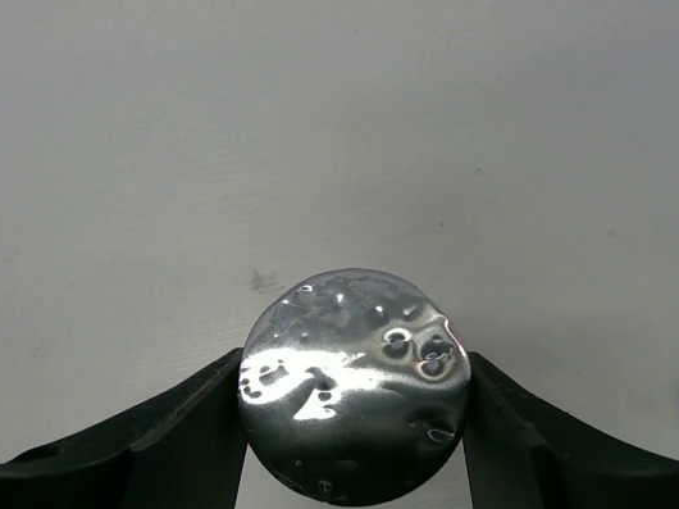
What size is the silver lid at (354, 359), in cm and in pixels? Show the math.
Actual span ≈ 5.8 cm
Endpoints: (354, 269), (354, 504)
Apparent span = 504 - 269 = 235 px
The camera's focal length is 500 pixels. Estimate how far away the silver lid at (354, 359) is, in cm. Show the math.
Depth = focal length × actual span / apparent span = 500 × 5.8 / 235 = 12.3 cm
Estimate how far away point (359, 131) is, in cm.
30.0
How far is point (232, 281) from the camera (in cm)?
28.8
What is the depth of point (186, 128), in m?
0.302
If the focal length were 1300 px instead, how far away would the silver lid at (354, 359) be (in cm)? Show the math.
Depth = focal length × actual span / apparent span = 1300 × 5.8 / 235 = 32.1 cm
